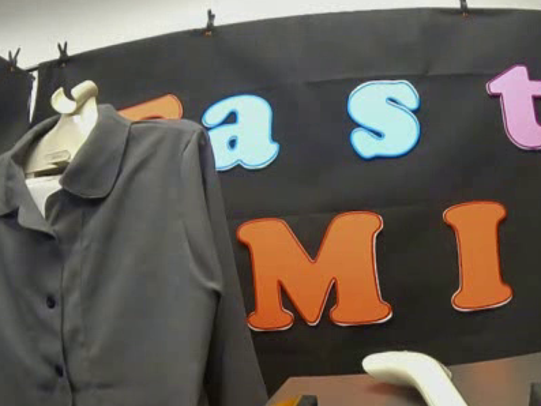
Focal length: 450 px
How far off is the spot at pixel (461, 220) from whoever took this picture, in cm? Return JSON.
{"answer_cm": 111.2}

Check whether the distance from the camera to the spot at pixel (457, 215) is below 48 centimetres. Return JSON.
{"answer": false}

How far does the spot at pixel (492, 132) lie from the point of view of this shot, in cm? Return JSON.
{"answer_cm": 113.3}

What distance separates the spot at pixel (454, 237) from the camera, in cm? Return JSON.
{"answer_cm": 111.0}

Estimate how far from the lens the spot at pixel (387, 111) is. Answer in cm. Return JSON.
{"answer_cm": 120.2}

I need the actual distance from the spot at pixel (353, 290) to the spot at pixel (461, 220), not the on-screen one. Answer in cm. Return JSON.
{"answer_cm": 36.4}

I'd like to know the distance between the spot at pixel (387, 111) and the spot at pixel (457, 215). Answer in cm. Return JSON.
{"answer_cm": 39.1}

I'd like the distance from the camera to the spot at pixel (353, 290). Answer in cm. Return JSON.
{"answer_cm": 113.8}

